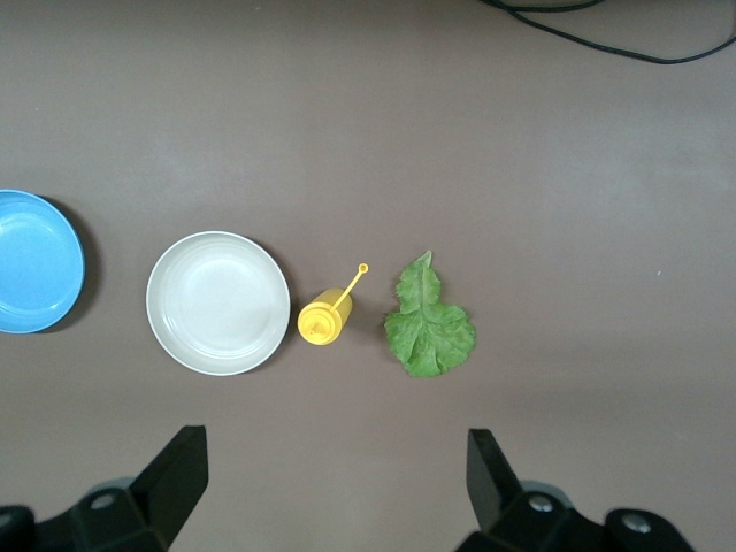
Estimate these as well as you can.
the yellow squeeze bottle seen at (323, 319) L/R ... Left.
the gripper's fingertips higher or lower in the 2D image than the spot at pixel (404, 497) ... Higher.
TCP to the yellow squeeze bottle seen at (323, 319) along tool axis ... 30.2 centimetres.
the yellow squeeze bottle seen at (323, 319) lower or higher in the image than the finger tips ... Higher.
